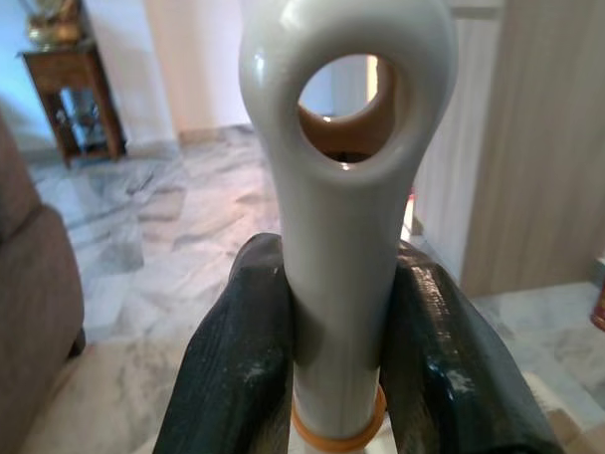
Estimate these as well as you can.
Depth-wise, the spot at pixel (369,388) or the spot at pixel (30,305): which comes first? Reply in plain English.
Out of the spot at pixel (369,388) and the spot at pixel (30,305), closest to the camera is the spot at pixel (369,388).
Estimate the distance between the camera and the spot at pixel (327,313). Reply in plain English.
From where the picture was taken, the spot at pixel (327,313) is about 7.1 cm away.
dist the spot at pixel (479,142) to the spot at pixel (464,216)? Reply in plain English.
The spot at pixel (464,216) lies at a distance from the spot at pixel (479,142) of about 21.8 cm.
I'm wondering how far the spot at pixel (514,157) is from the spot at pixel (369,388). Reply in plain English.
The spot at pixel (369,388) and the spot at pixel (514,157) sit about 105.4 cm from each other.
what is distance of the spot at pixel (479,142) to the camera
Reply in plain English.
The camera is separated from the spot at pixel (479,142) by 99.7 cm.
